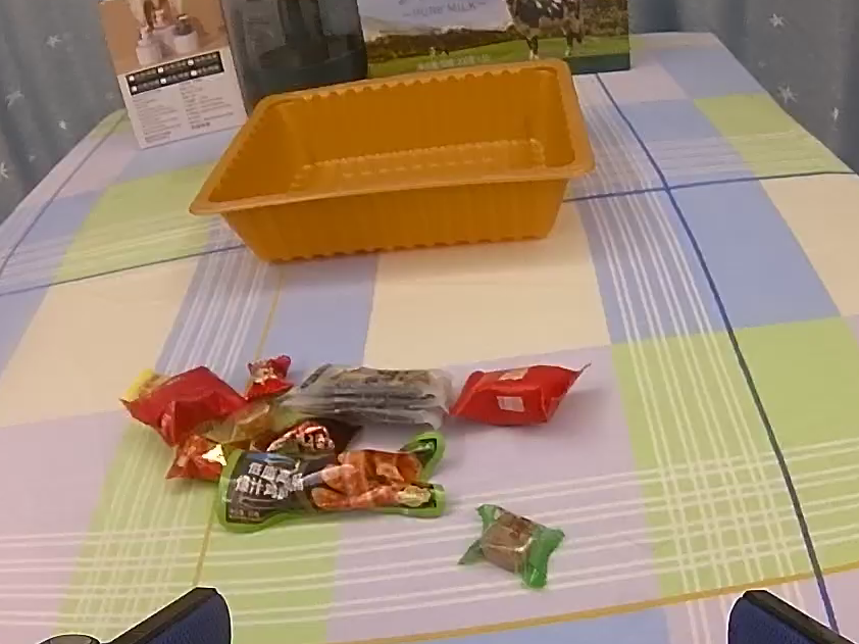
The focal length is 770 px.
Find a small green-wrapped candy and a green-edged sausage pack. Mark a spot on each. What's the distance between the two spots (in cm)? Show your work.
Small green-wrapped candy: pixel (515, 542), depth: about 33.1 cm
Green-edged sausage pack: pixel (330, 489), depth: about 35.8 cm
Difference in the image plane: about 8.9 cm
Depth difference = 35.8 - 33.1 = 2.7 cm
Total distance = sqrt(difference in the image plane^2 + depth difference^2) = sqrt(8.9^2 + 2.7^2) = 9.3 cm
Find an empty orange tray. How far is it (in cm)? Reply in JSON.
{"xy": [238, 224], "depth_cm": 50.6}
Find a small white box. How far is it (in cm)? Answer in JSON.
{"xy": [171, 55], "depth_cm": 69.6}
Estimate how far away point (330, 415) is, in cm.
40.2
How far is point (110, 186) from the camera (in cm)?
70.2
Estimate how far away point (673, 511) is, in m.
0.349
